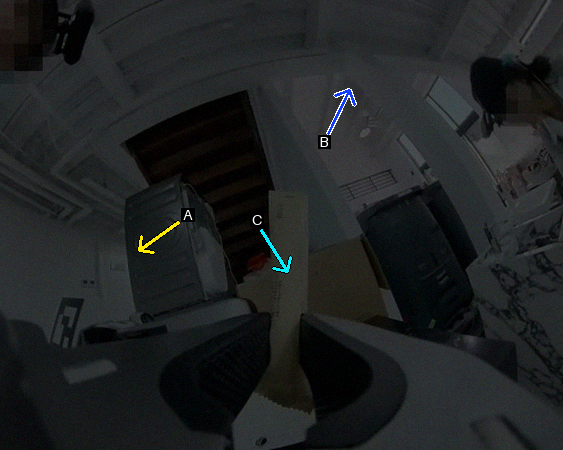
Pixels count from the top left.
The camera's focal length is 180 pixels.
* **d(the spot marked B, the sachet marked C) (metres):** 6.20
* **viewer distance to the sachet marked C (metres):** 0.11
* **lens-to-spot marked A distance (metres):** 0.94
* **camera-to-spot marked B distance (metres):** 4.37
